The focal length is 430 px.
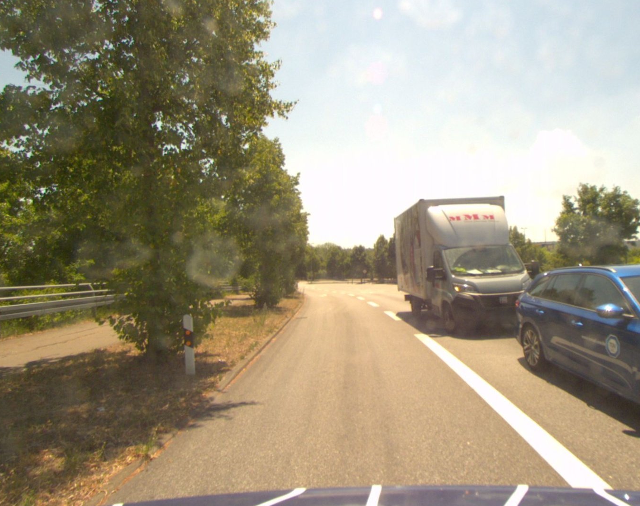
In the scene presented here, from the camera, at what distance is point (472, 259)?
10.9m

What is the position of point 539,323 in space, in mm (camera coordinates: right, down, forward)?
(2913, 935, 5317)

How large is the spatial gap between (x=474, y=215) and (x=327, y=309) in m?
10.2

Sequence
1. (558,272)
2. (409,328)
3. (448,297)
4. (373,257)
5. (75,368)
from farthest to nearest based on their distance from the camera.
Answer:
(373,257), (558,272), (409,328), (448,297), (75,368)

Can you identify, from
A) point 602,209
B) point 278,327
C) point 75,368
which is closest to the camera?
point 75,368

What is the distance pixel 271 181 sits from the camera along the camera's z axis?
1754 centimetres

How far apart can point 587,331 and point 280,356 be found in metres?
5.94

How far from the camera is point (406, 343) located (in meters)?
9.17

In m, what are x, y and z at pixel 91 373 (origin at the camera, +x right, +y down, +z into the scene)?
(-3.50, 1.91, 7.26)

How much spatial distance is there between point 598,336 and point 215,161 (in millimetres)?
6514

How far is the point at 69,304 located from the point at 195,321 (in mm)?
7776

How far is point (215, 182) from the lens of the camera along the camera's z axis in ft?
25.9

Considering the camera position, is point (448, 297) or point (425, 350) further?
point (448, 297)

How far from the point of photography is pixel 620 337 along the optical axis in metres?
3.62

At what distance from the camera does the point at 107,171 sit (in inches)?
272

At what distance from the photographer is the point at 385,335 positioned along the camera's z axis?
10434 mm

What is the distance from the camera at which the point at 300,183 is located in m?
18.7

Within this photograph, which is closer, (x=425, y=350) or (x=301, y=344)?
(x=425, y=350)

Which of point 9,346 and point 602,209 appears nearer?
point 9,346

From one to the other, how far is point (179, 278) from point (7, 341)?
259 inches

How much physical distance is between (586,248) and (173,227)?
35802 millimetres

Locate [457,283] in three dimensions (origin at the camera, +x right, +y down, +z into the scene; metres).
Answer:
(3.13, 0.68, 9.31)

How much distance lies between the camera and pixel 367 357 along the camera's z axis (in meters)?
8.05
